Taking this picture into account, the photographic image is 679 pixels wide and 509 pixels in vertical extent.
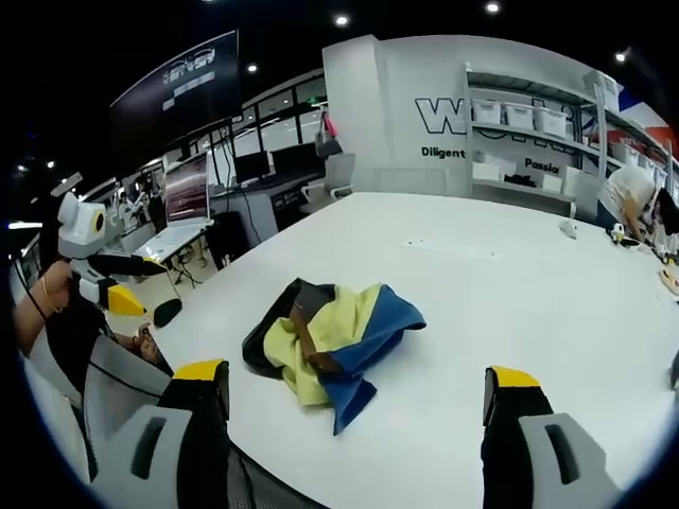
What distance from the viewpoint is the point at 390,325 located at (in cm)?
27.1

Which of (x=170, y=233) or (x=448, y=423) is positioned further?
(x=170, y=233)

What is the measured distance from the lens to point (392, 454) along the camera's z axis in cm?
17.6

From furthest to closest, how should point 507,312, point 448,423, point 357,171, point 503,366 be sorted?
point 357,171
point 507,312
point 503,366
point 448,423

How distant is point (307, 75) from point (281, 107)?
0.79 meters

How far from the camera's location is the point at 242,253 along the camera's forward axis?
8.359 feet

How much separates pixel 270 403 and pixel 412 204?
3.013 ft

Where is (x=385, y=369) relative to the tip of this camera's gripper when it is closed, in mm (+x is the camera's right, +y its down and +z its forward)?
(34, 87, 154)

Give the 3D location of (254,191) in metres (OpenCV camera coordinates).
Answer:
(-1.048, -0.794, 2.141)

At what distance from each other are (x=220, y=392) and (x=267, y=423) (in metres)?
0.21

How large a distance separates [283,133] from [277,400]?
4290 mm

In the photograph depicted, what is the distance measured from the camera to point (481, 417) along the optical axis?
0.19 m

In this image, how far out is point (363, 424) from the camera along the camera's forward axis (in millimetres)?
215

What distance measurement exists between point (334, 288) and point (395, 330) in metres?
0.17

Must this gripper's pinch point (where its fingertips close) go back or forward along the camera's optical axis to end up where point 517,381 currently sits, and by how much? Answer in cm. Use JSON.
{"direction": "back", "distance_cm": 5.7}

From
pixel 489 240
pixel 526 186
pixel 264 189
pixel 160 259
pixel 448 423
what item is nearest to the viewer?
pixel 448 423

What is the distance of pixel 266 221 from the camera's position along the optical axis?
225.4 cm

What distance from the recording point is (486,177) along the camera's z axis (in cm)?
169.2

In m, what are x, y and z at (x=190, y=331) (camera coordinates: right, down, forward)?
(-0.346, 0.141, 0.373)

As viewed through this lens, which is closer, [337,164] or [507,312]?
[507,312]

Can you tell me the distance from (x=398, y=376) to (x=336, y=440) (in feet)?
0.39

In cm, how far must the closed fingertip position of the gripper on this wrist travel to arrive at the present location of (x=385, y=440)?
15.7

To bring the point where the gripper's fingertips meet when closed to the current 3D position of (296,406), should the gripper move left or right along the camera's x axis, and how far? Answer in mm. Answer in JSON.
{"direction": "left", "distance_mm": 83}

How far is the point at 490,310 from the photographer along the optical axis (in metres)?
0.34

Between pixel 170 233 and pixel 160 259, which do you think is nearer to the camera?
pixel 160 259

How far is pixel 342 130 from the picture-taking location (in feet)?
7.85

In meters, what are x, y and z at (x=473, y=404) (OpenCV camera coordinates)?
(0.150, 0.172, 0.209)
